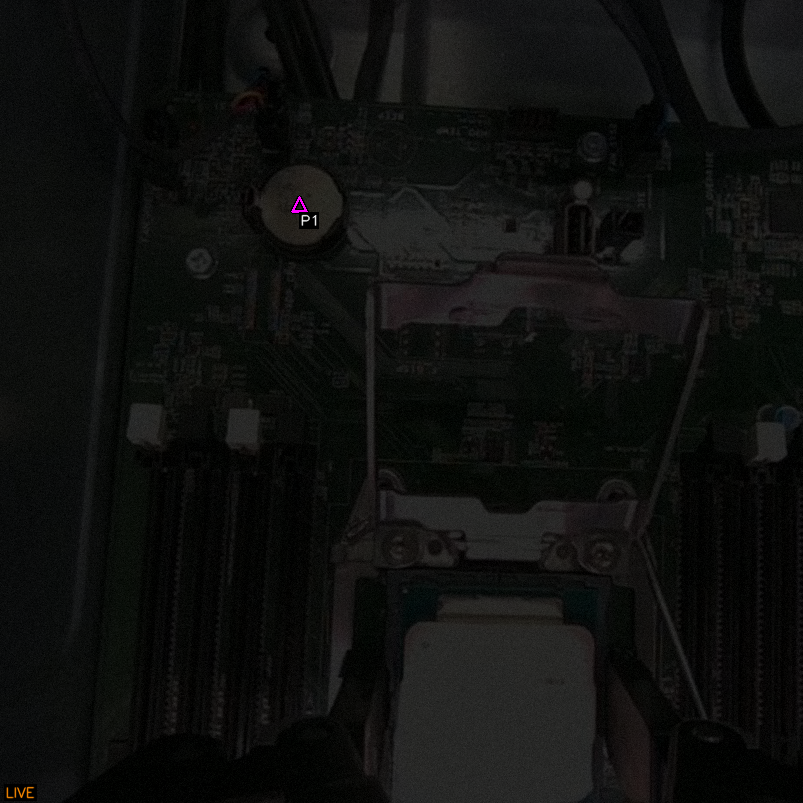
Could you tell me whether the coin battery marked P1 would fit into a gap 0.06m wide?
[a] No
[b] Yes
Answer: b
